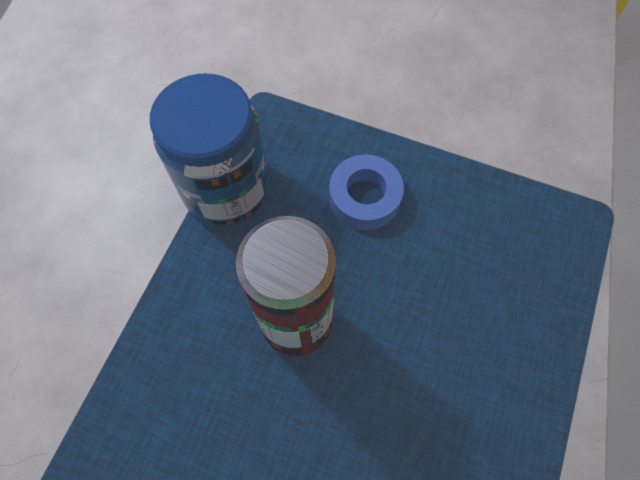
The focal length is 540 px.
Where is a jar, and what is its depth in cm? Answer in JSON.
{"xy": [211, 147], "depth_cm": 34.7}
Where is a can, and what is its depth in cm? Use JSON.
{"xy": [289, 282], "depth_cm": 27.9}
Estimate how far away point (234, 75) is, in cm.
49.9
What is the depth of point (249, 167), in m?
0.380
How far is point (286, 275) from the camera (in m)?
0.280
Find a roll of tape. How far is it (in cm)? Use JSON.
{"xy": [373, 174], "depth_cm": 44.2}
